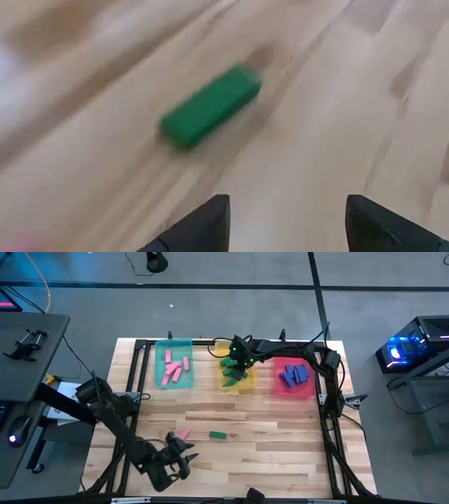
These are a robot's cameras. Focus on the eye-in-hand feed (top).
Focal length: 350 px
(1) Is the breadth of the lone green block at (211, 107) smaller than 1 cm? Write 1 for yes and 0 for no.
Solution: 0
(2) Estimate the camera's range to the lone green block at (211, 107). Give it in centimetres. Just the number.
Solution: 22.3
